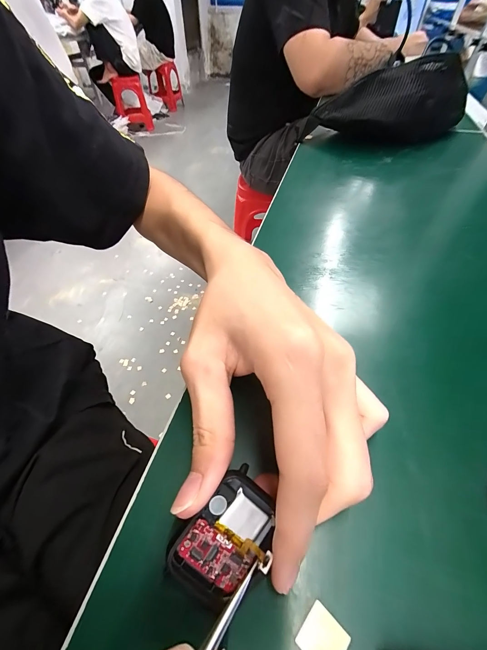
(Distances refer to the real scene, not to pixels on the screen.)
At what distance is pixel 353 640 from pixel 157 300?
4.240 ft

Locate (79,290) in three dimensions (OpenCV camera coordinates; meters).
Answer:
(-0.792, -0.165, 1.302)

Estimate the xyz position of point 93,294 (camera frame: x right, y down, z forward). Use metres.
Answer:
(-0.754, -0.152, 1.360)

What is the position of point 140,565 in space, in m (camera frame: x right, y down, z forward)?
(-0.046, 0.107, 0.120)

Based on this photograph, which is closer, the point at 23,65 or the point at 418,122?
the point at 23,65

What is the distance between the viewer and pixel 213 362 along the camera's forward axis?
0.429ft

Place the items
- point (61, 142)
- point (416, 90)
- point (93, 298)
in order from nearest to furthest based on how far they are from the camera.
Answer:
point (61, 142) < point (416, 90) < point (93, 298)

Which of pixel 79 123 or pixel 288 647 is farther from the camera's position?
pixel 79 123

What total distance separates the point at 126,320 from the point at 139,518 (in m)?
1.191

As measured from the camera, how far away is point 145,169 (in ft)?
0.927

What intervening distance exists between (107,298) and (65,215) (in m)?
1.196

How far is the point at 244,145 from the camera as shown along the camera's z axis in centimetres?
93.2

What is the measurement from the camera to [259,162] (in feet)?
2.988

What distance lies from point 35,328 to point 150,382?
68.3 centimetres

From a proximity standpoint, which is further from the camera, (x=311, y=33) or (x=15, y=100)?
(x=311, y=33)

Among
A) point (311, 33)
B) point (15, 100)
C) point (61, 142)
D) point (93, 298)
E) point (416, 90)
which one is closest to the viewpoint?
point (15, 100)

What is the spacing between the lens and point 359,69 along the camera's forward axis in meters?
0.641

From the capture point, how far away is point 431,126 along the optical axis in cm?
41.6

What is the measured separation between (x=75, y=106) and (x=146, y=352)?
0.961 m

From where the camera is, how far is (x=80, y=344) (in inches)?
14.29

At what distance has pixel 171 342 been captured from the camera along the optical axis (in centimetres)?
113.7

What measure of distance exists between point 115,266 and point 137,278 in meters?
0.224

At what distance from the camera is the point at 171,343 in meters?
1.130
